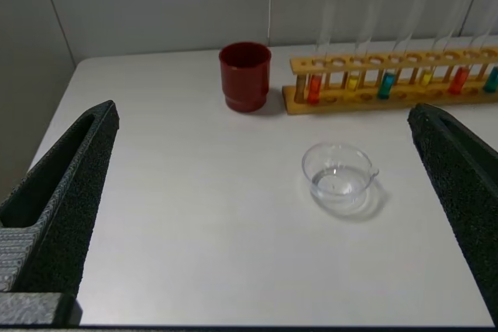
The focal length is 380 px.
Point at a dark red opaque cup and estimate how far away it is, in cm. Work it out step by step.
Pixel: (243, 57)
Edges: (244, 42), (244, 112)
Apparent size = 112 - 42 = 70 px
Real size ~ 11.4 cm
Distance from the camera = focal length * real size / apparent size = 380 * 11.4 / 70 = 61.9 cm
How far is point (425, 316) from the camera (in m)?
0.374
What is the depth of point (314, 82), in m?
0.593
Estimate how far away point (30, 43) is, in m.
0.746
